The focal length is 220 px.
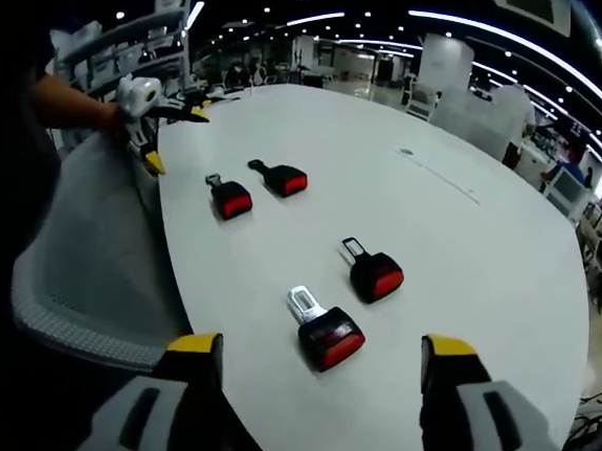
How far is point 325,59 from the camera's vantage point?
4621mm

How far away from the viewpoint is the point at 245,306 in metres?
0.221

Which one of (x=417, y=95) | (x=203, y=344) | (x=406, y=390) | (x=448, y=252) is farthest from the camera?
(x=417, y=95)

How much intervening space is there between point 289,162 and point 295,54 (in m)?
5.623

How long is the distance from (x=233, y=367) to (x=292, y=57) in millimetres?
6004

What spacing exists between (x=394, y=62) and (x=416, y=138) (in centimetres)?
540.0

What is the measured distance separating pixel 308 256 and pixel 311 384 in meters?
0.152

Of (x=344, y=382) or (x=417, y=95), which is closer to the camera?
(x=344, y=382)

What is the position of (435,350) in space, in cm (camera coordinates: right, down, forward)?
(5.7, 5.2, 7.0)

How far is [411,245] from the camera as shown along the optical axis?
0.948ft

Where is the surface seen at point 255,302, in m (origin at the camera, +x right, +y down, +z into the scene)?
(-0.049, 0.082, 0.224)

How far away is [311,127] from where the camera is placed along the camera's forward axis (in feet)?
2.163

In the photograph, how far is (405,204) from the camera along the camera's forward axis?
36.2 cm

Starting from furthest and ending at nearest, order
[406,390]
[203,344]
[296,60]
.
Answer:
[296,60] → [406,390] → [203,344]

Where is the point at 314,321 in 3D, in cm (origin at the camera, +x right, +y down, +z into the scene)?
(1.2, 8.6, 18.5)

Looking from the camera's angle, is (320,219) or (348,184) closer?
(320,219)

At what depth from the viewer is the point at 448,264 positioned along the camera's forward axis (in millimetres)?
262

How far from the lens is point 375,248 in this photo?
0.932ft

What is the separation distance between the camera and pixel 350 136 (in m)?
0.610

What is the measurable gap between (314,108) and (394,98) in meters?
4.509

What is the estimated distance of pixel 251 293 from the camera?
23.2 cm

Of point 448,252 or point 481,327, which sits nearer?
point 481,327

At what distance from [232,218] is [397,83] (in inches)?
231.55
